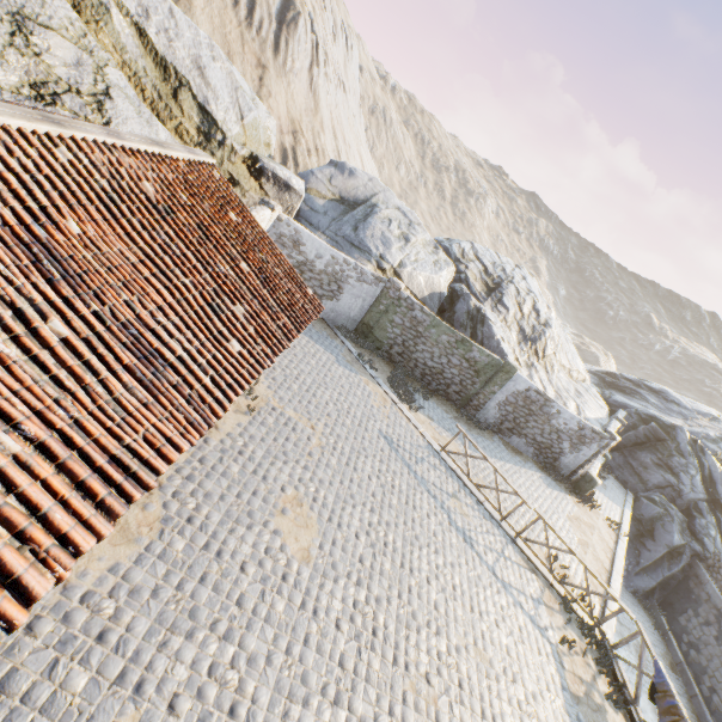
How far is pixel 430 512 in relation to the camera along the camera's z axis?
36.0 ft

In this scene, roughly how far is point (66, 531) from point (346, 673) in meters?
5.57

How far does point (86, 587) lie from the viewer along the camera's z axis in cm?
537

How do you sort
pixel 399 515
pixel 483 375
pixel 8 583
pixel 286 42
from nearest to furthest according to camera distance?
pixel 8 583 < pixel 399 515 < pixel 483 375 < pixel 286 42

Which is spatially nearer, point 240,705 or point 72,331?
point 72,331

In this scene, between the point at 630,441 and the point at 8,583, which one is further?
the point at 630,441

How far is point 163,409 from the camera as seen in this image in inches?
166

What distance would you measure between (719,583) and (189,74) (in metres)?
32.7

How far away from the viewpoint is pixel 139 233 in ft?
17.7

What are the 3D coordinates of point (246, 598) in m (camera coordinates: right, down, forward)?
(-1.89, 3.93, 6.43)

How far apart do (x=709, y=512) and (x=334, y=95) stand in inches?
1905

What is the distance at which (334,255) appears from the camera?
1590cm

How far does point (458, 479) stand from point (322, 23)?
167 feet

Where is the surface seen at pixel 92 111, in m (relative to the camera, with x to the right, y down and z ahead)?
(-6.92, -6.45, 9.85)

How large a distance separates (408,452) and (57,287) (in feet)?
34.9

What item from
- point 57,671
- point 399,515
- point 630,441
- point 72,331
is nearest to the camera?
point 72,331

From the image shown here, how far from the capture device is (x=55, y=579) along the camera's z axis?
2.79 meters

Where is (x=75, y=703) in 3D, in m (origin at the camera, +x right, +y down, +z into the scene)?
(-3.29, 3.95, 4.52)

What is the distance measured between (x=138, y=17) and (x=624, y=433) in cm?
3306

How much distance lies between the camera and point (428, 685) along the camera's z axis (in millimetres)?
7040

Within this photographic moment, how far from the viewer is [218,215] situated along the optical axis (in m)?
7.64

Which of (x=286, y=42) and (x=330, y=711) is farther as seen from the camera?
(x=286, y=42)

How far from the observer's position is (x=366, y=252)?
57.1 feet
